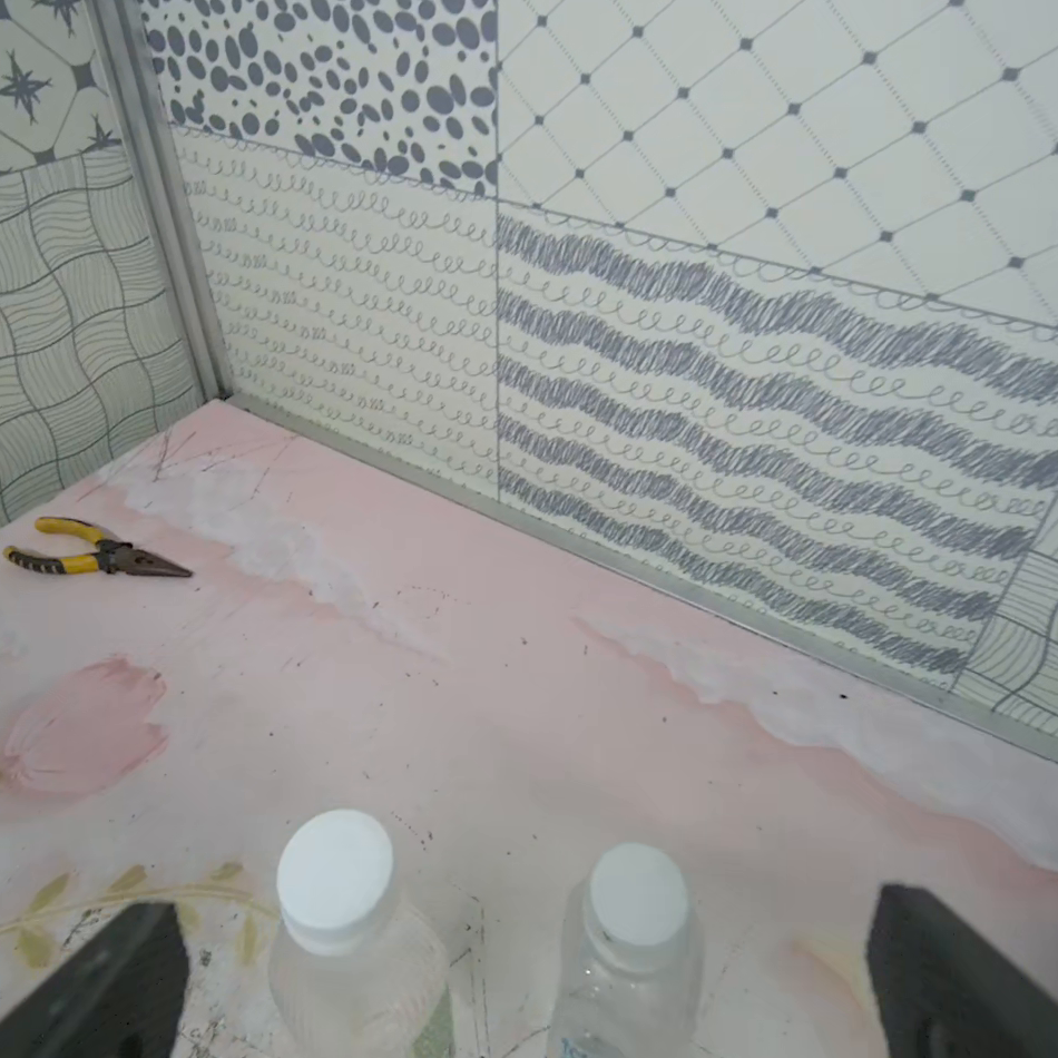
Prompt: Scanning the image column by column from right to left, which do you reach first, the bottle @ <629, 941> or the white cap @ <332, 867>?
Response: the bottle

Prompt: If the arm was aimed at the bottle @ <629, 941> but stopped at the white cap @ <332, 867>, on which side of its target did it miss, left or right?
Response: left

